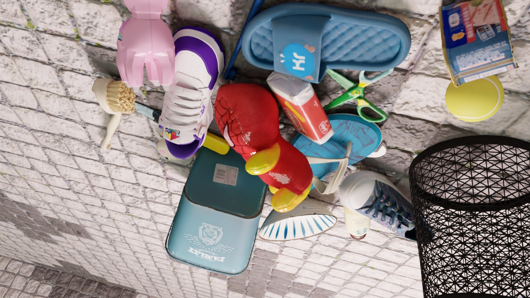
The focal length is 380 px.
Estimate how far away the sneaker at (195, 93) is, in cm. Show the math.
Edges: (201, 28), (179, 158)
Real size across the view ≈ 20.7 cm
Apparent size = √((201 − 179)² + (158 − 28)²) = 132 px
Depth = focal length × real size / apparent size = 380 × 20.7 / 132 = 59.6 cm
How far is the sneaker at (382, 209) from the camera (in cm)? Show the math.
Edges: (341, 203), (412, 203)
Real size across the view ≈ 13.2 cm
Apparent size = 412 − 341 = 71 px
Depth = focal length × real size / apparent size = 380 × 13.2 / 71 = 70.6 cm
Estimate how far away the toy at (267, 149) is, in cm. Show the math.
Edges: (229, 83), (295, 207)
Real size across the view ≈ 22.1 cm
Apparent size = √((295 − 229)² + (207 − 83)²) = 140 px
Depth = focal length × real size / apparent size = 380 × 22.1 / 140 = 60.0 cm
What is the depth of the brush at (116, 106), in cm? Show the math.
Edges: (98, 78), (109, 148)
Real size across the view ≈ 14.1 cm
Apparent size = √((109 − 98)² + (148 − 78)²) = 71 px
Depth = focal length × real size / apparent size = 380 × 14.1 / 71 = 75.5 cm
